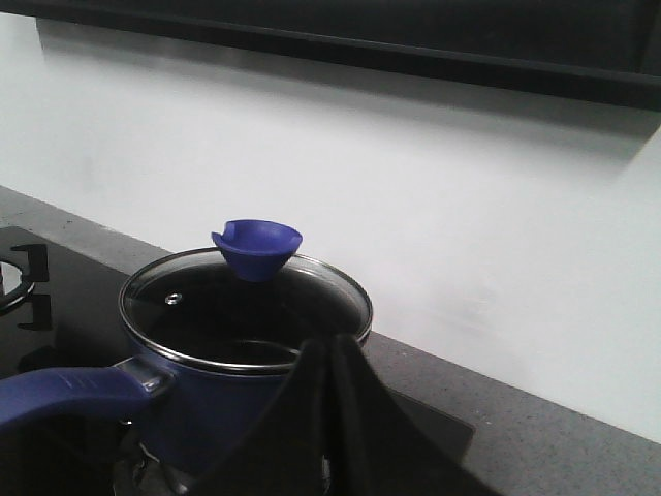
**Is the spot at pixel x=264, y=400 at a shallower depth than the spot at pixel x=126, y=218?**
yes

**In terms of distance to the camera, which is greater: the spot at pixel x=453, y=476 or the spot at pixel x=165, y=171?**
The spot at pixel x=165, y=171 is more distant.

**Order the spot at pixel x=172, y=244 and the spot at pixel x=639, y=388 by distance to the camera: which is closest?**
It's the spot at pixel x=639, y=388.

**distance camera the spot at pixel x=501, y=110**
About 19.2 inches from the camera.

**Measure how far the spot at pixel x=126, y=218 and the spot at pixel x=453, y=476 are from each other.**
31.3 inches or so.

